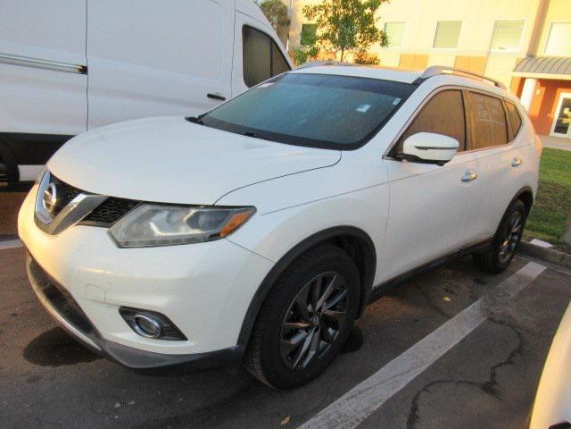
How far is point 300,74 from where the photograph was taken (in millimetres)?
3609

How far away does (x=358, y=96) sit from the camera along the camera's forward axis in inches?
121

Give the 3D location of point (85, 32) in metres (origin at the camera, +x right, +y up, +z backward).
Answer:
(-1.67, 1.52, -3.94)

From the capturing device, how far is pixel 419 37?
87.9 ft

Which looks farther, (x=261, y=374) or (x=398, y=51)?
(x=398, y=51)

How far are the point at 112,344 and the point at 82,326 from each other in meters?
0.20

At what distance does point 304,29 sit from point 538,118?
14259mm

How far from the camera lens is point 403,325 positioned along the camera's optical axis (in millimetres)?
3318

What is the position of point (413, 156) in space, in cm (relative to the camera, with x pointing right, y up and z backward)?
(72, 32, -264)

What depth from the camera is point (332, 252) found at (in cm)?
235

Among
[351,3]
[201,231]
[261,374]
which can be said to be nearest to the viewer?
[201,231]

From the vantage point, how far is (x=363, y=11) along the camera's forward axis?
1402 cm

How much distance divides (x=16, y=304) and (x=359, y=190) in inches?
89.2

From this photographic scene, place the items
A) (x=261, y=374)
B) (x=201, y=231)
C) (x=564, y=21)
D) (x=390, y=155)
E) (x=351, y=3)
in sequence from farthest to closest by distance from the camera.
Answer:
(x=564, y=21) → (x=351, y=3) → (x=390, y=155) → (x=261, y=374) → (x=201, y=231)

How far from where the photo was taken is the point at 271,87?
11.7 feet

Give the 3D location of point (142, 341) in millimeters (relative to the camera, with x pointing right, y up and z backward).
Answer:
(-591, -525, -1947)

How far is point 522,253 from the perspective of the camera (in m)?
5.30

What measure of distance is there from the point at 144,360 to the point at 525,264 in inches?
171

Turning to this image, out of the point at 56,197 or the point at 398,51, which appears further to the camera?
the point at 398,51

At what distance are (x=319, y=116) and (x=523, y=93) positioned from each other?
84.7 ft

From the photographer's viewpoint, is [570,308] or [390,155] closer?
[570,308]

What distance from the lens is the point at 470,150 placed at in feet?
11.3

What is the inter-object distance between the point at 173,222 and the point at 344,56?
1571 cm
